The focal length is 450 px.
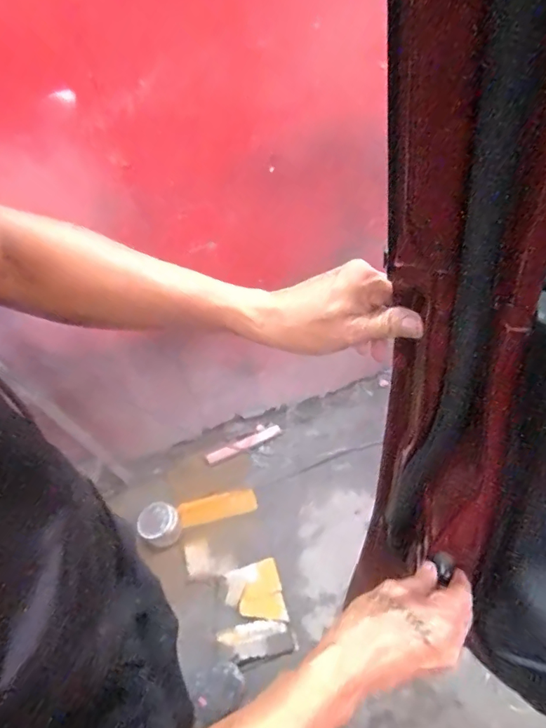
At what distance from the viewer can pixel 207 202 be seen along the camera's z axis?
0.980 m

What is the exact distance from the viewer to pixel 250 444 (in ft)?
5.080

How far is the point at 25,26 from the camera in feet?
2.402

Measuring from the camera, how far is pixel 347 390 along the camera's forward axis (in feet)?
5.486

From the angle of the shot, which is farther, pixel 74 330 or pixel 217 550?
pixel 217 550

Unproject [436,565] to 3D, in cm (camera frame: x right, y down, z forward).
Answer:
(15.5, 19.1, 43.1)

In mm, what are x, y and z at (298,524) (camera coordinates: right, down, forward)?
(77, 481, 1363)

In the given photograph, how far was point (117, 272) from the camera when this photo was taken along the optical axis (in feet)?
1.268

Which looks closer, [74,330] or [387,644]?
[387,644]

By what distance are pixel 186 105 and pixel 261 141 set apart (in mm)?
158

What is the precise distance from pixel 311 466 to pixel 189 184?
0.940 m

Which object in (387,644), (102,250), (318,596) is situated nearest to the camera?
(387,644)

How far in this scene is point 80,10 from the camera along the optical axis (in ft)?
2.457

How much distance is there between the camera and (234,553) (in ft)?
4.264

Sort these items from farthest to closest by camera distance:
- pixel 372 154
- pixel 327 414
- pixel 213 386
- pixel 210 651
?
pixel 327 414 > pixel 213 386 > pixel 210 651 > pixel 372 154

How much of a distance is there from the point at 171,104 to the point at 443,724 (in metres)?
1.401

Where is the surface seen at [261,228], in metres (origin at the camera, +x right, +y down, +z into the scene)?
(-0.026, -0.299, 1.001)

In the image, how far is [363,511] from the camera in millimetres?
1369

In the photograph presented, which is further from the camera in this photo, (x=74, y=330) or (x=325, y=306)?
(x=74, y=330)

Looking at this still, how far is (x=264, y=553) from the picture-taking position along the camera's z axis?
130.6 centimetres

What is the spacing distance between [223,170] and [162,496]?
95.7cm

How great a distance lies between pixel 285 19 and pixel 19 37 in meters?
0.434

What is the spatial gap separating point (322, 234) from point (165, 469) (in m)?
0.900
